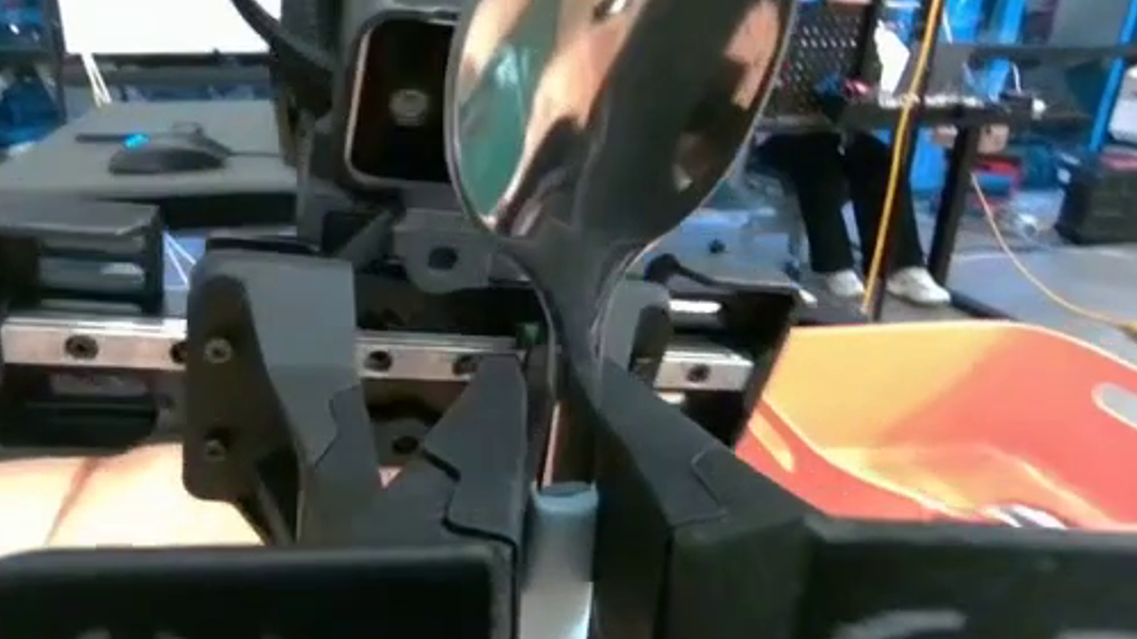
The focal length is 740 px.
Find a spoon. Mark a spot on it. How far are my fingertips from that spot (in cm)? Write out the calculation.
Where the fingertips would meet: pixel (546, 391), depth ≈ 10.9 cm
Spoon: pixel (626, 21), depth ≈ 9.0 cm
Ahead = object depth − fingertip depth = 9.0 − 10.9 = -1.9 cm
Right of the fingertips ≈ 0.8 cm
Down from the fingertips ≈ -4.8 cm
Straight-line distance = √(ahead² + right² + down²) = √((-1.9)² + 0.8² + (-4.8)²) = 5.2 cm
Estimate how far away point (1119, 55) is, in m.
4.075
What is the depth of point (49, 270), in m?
0.148
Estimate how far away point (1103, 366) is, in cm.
38.7
